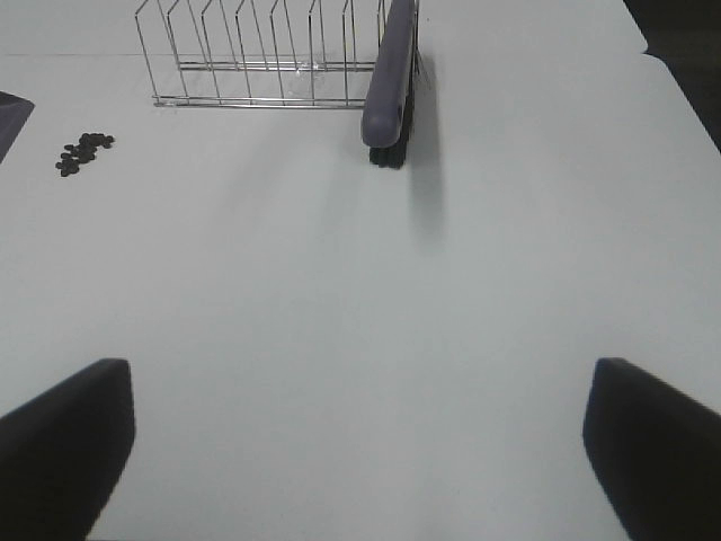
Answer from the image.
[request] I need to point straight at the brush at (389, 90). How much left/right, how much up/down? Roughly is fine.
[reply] 28mm right / 34mm up
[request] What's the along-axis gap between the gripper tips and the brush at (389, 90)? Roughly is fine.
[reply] 336mm
